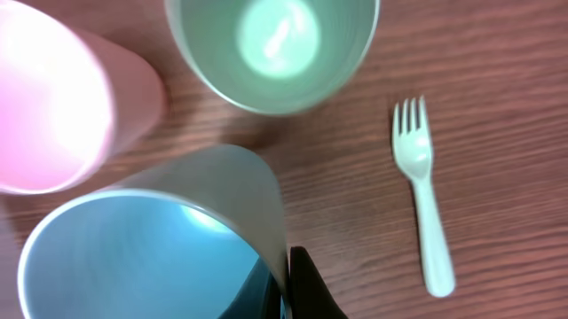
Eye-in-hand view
### Depth of the spot at pixel (358, 252) from the viewer?
Approx. 21.9 cm.

### Does the spot at pixel (185, 93) lie beyond 35 cm of the camera? Answer yes or no.
No.

### The spot at pixel (169, 241) is how far from the camera?
Approx. 14.0 cm.

### Say the depth of the spot at pixel (177, 48).
Approx. 18.2 cm.

### Give an estimate of the distance between the spot at pixel (360, 206) and the spot at pixel (185, 93).
Approx. 14.5 cm.

